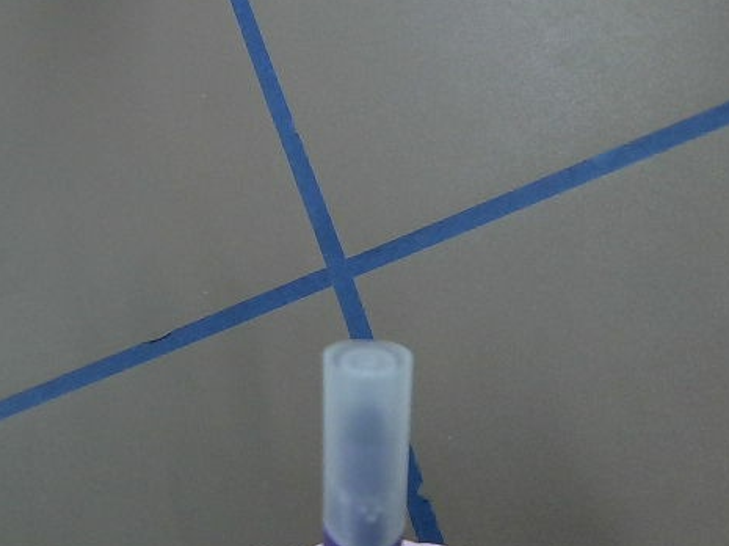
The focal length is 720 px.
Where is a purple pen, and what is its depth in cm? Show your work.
Pixel: (366, 372)
Edges: (325, 485), (406, 485)
Size in the image = 406 - 325 = 81 px
Actual size ≈ 1.5 cm
Depth = focal length × actual size / size in the image = 720 × 1.5 / 81 = 13.3 cm
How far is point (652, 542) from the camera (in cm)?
26.6
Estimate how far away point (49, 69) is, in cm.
44.6
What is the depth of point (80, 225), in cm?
39.8
